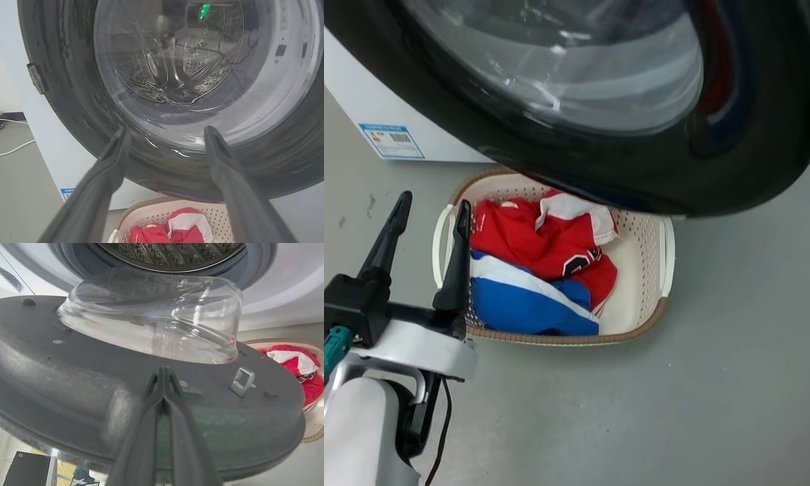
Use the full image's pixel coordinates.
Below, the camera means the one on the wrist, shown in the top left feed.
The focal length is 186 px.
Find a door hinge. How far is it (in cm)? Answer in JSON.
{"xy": [36, 78], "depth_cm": 27.6}
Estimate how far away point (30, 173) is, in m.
0.678
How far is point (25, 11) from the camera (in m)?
0.230
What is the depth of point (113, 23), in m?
0.296
